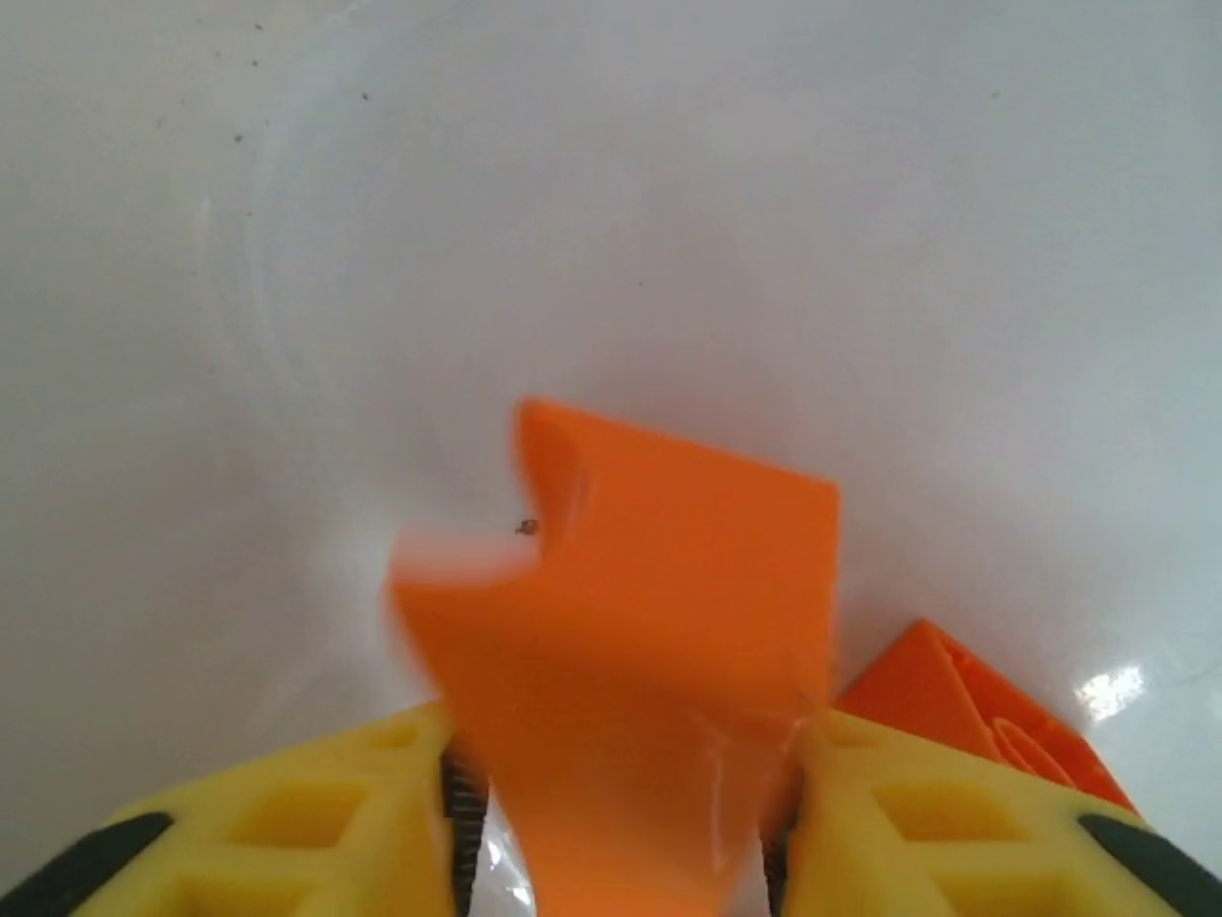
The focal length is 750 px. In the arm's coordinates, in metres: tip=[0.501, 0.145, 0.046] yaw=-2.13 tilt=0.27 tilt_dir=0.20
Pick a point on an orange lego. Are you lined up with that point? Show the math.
Orange lego: pixel (650, 612)
Where the gripper would land: (621, 733)
Offset right in the image ≈ 0.006 m
Offset up in the image ≈ 0.028 m
Image right, in the arm's axes = (cos(yaw), sin(yaw)) = (cos(-2.13), sin(-2.13)) = (-0.531, -0.848)
Image up, in the arm's axes = (-sin(yaw), cos(yaw)) = (0.848, -0.531)
Move = offset right * image right + offset up * image up = 0.006 * (-0.531, -0.848) + 0.028 * (0.848, -0.531) = (0.021, -0.020) m
New position = tip + move = (0.501, 0.145) + (0.021, -0.020) = (0.522, 0.125) m
Length of the move = sqrt(0.021^2 + (-0.020)^2) = 0.029 m
Lined up (within 0.02 m)? 0.029 >= 0.02, so no
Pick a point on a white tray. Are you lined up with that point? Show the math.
White tray: pixel (917, 230)
Where the gripper would land: (621, 733)
Offset right in the image ≈ 0.034 m
Offset up in the image ≈ 0.061 m
Image right, in the arm's axes = (cos(yaw), sin(yaw)) = (cos(-2.13), sin(-2.13)) = (-0.531, -0.848)
Image up, in the arm's axes = (-sin(yaw), cos(yaw)) = (0.848, -0.531)
Move = offset right * image right + offset up * image up = 0.034 * (-0.531, -0.848) + 0.061 * (0.848, -0.531) = (0.034, -0.061) m
New position = tip + move = (0.501, 0.145) + (0.034, -0.061) = (0.535, 0.084) m
Length of the move = sqrt(0.034^2 + (-0.061)^2) = 0.070 m
Lined up (within 0.02 m)? 0.070 >= 0.02, so no
